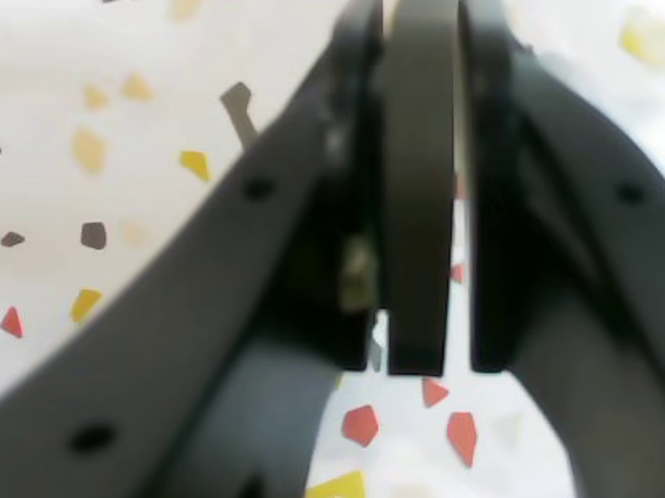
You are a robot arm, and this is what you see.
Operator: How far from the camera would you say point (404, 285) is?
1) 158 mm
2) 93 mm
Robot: 2
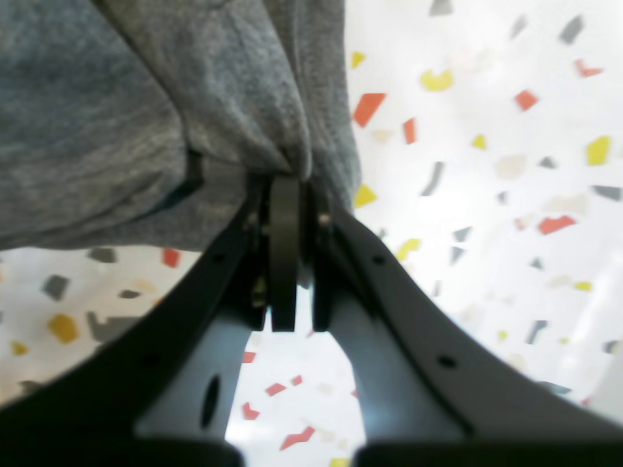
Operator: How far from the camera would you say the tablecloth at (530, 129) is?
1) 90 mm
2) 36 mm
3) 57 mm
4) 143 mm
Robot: 4
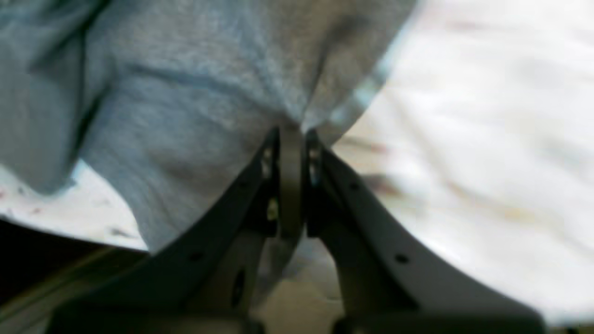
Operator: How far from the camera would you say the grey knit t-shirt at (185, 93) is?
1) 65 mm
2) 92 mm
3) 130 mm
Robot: 3
